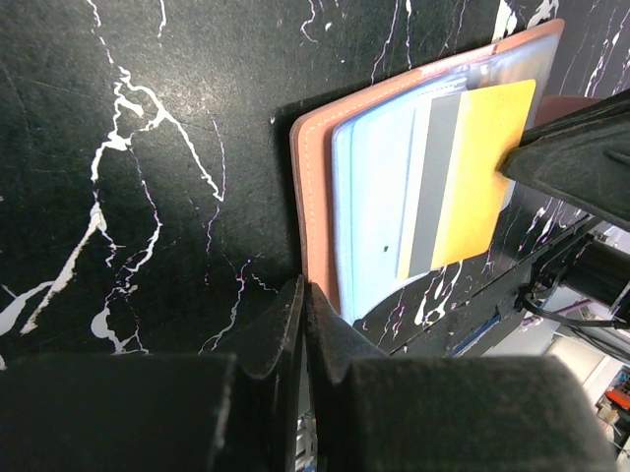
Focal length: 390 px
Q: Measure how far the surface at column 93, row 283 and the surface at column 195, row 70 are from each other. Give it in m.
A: 0.059 metres
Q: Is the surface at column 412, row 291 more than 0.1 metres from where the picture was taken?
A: Yep
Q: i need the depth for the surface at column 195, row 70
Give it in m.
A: 0.088 metres
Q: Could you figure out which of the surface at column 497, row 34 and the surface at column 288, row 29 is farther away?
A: The surface at column 497, row 34
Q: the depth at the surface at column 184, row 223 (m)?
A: 0.106 metres
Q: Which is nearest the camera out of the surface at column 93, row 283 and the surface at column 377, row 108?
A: The surface at column 93, row 283
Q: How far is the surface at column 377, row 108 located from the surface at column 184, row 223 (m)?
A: 0.067 metres
